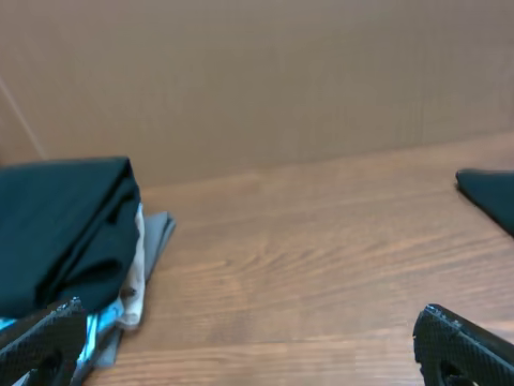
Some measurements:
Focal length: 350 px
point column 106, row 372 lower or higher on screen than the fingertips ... Lower.
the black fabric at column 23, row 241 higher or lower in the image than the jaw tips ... Higher.
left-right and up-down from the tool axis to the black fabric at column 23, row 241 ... Left: 21.0 cm; down: 10.4 cm.
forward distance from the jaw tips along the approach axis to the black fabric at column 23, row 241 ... 19.1 cm.
